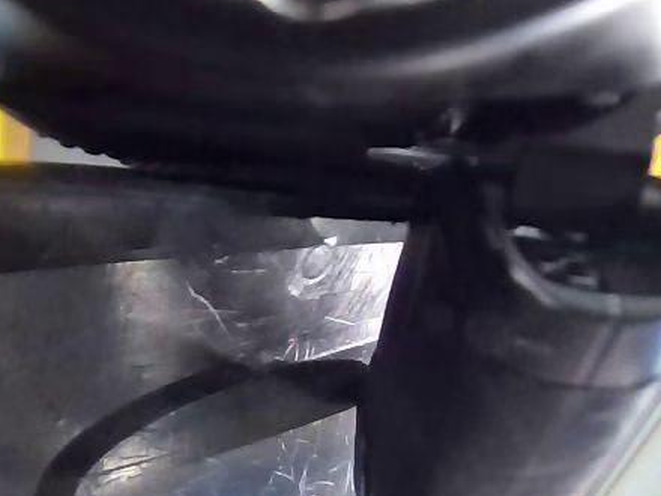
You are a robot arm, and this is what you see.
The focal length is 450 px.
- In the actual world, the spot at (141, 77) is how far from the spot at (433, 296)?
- About 0.05 metres
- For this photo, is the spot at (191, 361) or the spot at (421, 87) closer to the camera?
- The spot at (421, 87)
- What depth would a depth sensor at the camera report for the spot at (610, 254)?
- About 0.07 metres
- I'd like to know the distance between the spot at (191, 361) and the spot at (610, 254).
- About 0.07 metres
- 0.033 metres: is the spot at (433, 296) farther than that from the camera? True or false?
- True
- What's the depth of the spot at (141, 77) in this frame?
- About 0.06 metres
